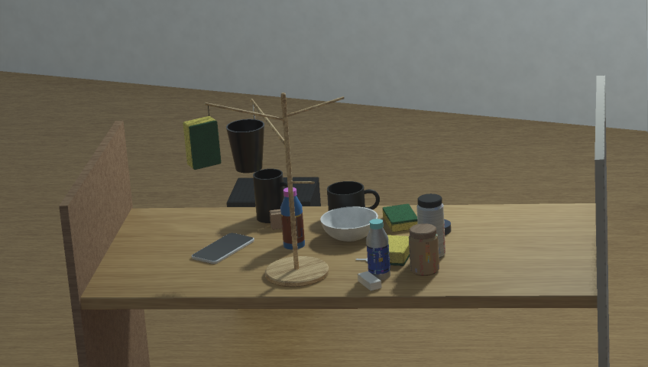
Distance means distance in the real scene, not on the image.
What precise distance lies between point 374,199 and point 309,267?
2.807 m

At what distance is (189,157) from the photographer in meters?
4.360

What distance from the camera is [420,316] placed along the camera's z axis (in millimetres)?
6434

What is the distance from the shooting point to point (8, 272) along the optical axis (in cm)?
698.0

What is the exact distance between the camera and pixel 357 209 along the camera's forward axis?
482.0 cm

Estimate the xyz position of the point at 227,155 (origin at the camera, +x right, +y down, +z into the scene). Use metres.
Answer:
(-0.381, -0.110, 7.915)

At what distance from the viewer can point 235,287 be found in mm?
4551

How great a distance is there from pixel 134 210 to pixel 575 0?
10.559 feet

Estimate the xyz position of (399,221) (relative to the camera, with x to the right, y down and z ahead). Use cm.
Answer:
(17.9, 9.0, 477.9)

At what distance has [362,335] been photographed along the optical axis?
20.775ft

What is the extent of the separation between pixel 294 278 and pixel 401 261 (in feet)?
0.828

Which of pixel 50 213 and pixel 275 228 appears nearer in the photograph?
pixel 275 228

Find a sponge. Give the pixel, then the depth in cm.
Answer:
(202, 142), 433.7 cm

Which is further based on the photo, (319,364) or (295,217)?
(319,364)

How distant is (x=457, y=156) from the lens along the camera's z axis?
7.741m

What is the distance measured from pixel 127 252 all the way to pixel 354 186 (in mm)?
574

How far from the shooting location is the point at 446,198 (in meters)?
7.349

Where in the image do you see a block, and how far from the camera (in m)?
(369,280), 4.487 m

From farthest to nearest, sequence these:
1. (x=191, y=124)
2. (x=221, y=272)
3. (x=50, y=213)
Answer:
(x=50, y=213) > (x=221, y=272) > (x=191, y=124)
